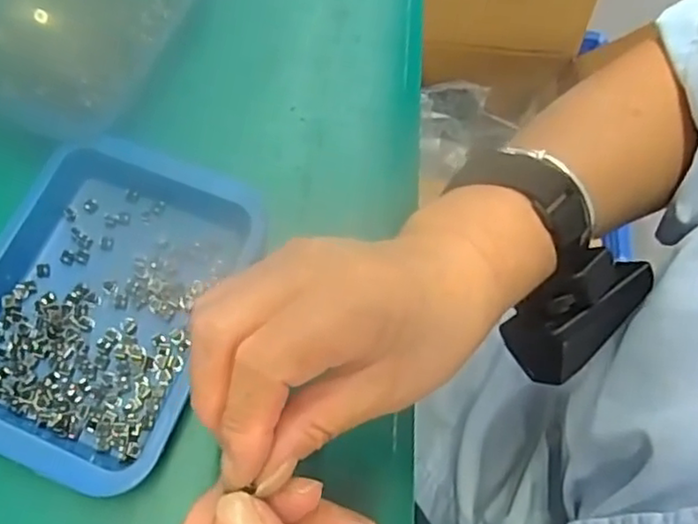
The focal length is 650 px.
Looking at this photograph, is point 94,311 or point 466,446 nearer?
point 94,311

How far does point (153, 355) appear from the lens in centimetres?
30.3

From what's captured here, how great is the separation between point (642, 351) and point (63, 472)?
246mm

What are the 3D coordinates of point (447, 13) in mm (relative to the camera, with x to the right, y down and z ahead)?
(154, -395, 1052)

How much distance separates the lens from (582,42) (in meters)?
1.082

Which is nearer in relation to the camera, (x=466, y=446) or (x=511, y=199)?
(x=511, y=199)

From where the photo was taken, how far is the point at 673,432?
252mm

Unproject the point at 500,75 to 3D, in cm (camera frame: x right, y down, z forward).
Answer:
(25.1, -31.4, 112.7)

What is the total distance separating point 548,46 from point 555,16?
4.8 centimetres

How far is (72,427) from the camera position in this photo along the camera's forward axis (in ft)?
0.940

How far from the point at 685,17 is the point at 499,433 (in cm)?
25.6

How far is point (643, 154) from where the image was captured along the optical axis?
1.029 ft

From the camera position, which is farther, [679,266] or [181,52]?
[181,52]

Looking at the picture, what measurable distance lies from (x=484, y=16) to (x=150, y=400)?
36.99 inches

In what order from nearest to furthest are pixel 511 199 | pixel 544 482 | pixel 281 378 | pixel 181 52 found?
pixel 281 378, pixel 511 199, pixel 544 482, pixel 181 52

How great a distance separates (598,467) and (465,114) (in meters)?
0.937

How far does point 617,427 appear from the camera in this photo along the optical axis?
0.922 ft

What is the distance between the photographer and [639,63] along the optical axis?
13.20 inches

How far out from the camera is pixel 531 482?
38.1 cm

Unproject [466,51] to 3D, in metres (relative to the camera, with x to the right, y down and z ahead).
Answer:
(0.190, -0.348, 1.099)

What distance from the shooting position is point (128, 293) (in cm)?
31.4

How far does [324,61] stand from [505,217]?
172mm

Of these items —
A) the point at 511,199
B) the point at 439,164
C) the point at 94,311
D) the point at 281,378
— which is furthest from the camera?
the point at 439,164
